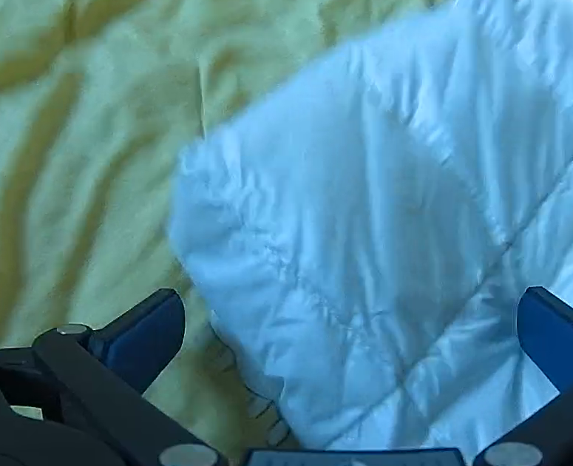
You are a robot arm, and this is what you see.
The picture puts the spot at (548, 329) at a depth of 11.7 centimetres.
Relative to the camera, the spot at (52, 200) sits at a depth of 17.8 centimetres.
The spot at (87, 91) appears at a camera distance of 20.4 centimetres.
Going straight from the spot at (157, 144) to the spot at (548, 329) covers 14.4 centimetres.
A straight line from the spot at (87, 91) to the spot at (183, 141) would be 4.7 centimetres long.
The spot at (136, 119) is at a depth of 19.9 centimetres.
